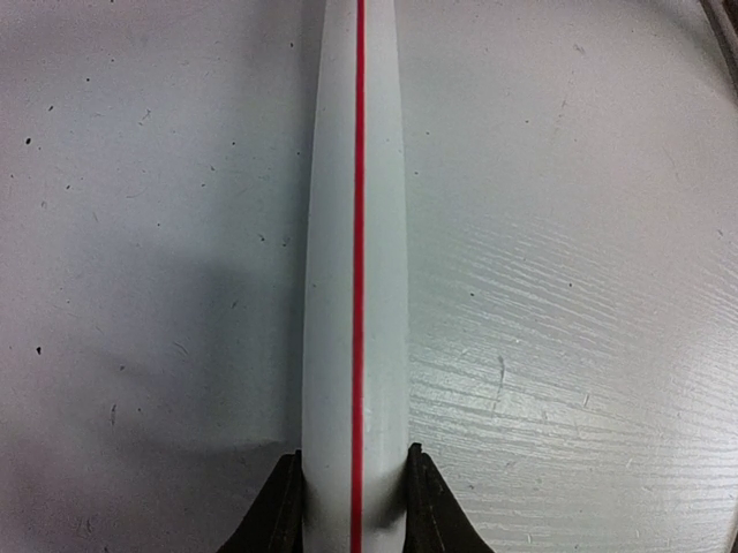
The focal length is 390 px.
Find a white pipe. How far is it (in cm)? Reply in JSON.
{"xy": [354, 377], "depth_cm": 8.7}
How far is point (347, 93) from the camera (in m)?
0.117
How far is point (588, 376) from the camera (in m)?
0.108
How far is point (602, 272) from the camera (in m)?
0.117
